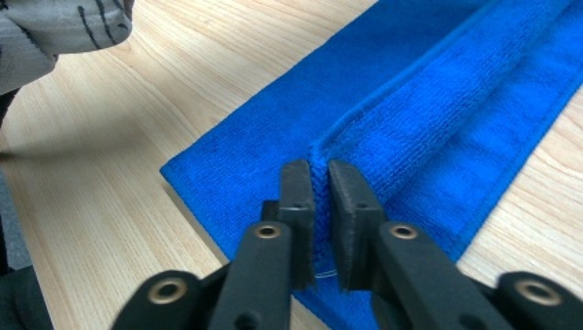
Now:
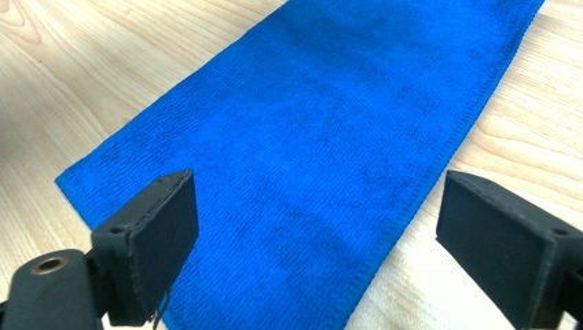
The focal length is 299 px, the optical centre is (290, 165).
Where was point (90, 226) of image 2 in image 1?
[192, 212]
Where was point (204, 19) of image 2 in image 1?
[279, 28]
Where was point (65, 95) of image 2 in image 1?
[153, 96]
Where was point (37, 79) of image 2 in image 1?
[128, 82]
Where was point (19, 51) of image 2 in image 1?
[112, 58]
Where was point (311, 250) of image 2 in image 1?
hidden
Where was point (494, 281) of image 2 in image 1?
on the gripper
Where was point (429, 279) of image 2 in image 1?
hidden
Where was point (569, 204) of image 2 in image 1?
out of view
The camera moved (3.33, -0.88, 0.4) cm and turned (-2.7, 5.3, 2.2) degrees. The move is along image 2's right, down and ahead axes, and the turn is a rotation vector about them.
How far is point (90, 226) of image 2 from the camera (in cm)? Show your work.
In image 1: (192, 212)
Lens distortion: small
Corrected for the turn = (192, 212) rotated by (2.7, -5.3, -2.2) degrees = (163, 203)
Shift in x = 163 - 90 = 73 px
Pixels from centre = 163 - 290 = -127 px
Depth = (focal length · move right - pixels from centre · move ahead) / shift = (299 · 3.33 - (-127) · 0.4) / 73 = (995.67 - (-50.8)) / 73 = 1046.47 / 73 = 14.3 cm
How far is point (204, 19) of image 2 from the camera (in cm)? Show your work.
In image 1: (279, 28)
Lens distortion: small
Corrected for the turn = (279, 28) rotated by (2.7, -5.3, -2.2) degrees = (245, 10)
Shift in x = 245 - 204 = 41 px
Pixels from centre = 245 - 290 = -45 px
Depth = (focal length · move right - pixels from centre · move ahead) / shift = (299 · 3.33 - (-45) · 0.4) / 41 = (995.67 - (-18)) / 41 = 1013.67 / 41 = 24.7 cm
